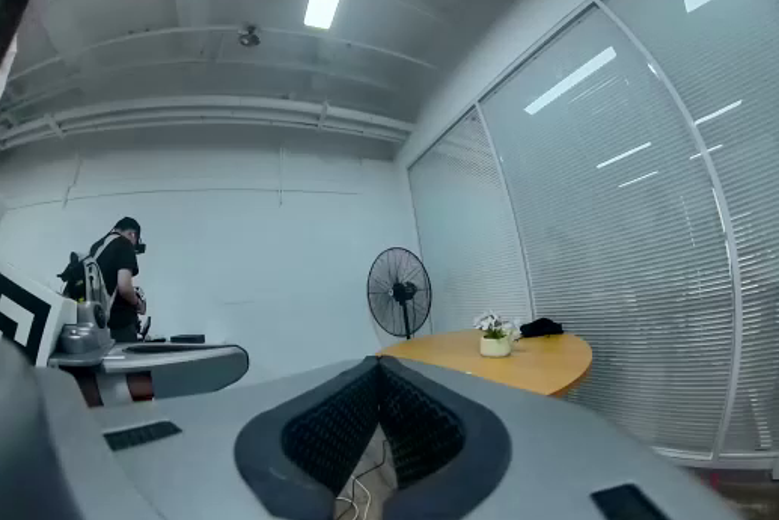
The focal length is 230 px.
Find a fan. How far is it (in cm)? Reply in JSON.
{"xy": [400, 288], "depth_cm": 201.2}
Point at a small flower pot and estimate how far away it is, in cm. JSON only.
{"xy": [490, 347], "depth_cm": 83.3}
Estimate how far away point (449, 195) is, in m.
1.949
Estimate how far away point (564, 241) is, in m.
1.069
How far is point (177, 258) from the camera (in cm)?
165.0
